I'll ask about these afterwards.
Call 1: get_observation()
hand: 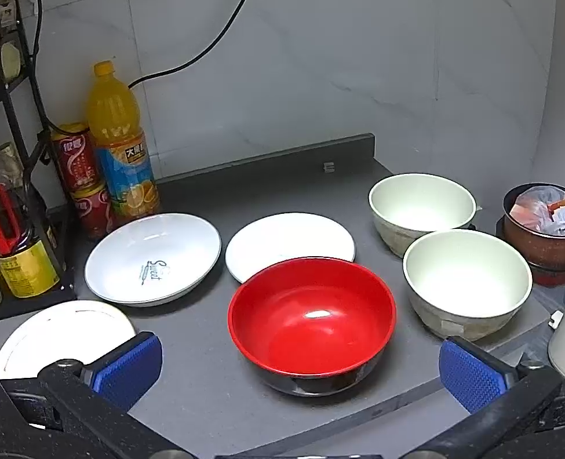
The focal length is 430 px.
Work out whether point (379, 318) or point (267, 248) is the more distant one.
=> point (267, 248)
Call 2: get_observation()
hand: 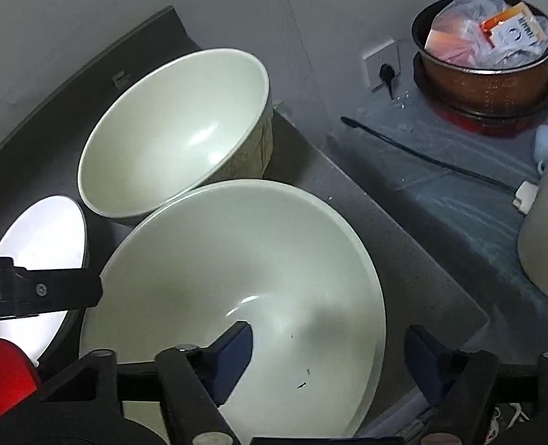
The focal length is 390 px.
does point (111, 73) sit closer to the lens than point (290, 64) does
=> yep
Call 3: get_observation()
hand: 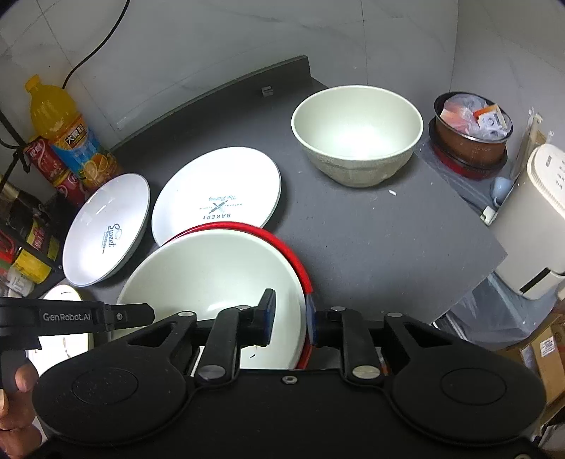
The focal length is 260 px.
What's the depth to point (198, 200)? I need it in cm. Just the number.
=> 33.9
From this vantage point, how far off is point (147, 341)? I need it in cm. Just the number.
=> 7.0
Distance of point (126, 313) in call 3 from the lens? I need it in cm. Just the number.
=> 13.6
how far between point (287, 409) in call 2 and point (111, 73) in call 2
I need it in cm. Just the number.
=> 45.8
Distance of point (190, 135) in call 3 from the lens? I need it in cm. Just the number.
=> 45.0
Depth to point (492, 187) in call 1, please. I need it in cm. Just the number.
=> 105.7
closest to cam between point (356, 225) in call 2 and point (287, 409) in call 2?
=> point (287, 409) in call 2
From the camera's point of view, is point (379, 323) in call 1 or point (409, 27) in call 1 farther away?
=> point (409, 27) in call 1
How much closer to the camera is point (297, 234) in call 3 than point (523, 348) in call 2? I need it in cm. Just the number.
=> 9.8
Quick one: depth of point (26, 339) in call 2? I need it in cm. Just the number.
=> 29.1
